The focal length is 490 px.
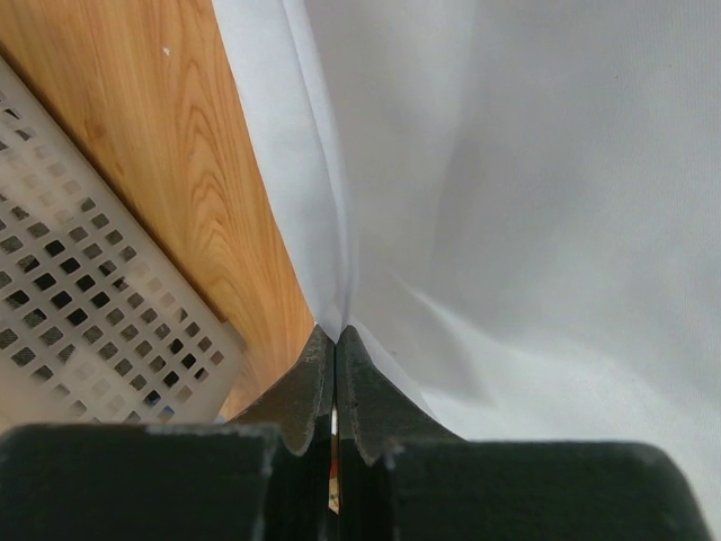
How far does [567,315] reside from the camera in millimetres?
132

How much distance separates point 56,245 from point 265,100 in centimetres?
13.9

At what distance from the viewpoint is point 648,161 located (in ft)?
0.313

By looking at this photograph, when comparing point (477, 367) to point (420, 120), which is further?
point (477, 367)

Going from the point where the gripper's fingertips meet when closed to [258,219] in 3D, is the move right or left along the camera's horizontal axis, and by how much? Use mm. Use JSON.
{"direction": "left", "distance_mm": 34}

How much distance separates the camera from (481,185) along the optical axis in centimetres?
12.3

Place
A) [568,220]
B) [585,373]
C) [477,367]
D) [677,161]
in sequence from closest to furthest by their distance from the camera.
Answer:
[677,161] < [568,220] < [585,373] < [477,367]

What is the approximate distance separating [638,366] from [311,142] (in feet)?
0.359

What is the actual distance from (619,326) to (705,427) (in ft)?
0.109

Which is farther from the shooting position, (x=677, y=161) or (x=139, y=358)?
(x=139, y=358)

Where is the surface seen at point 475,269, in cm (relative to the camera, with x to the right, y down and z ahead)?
(3.4, 0.0, 14.3)

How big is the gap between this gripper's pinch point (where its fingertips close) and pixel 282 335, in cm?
10.6

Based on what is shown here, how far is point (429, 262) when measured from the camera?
0.505 feet

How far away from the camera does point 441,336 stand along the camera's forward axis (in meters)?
0.173

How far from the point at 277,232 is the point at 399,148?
7.6 centimetres

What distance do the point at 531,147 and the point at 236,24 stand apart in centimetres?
8.8

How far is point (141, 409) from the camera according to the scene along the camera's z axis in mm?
224

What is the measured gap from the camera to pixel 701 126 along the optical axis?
0.087 meters

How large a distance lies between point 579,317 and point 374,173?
0.225ft

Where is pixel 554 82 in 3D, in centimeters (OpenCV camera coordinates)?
(3.8, -3.7, 9.7)

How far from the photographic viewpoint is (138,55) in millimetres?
173

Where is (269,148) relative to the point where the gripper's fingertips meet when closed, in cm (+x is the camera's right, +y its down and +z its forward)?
(-2.2, -5.9, 1.0)

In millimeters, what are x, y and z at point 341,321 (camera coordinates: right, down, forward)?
(-6, 15, 142)

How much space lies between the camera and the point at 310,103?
139 mm

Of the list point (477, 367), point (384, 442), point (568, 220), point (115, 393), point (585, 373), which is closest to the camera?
point (384, 442)

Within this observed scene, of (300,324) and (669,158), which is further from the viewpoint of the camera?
(300,324)

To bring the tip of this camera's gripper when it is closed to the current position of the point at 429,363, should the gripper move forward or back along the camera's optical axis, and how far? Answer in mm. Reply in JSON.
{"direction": "forward", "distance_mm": 37}
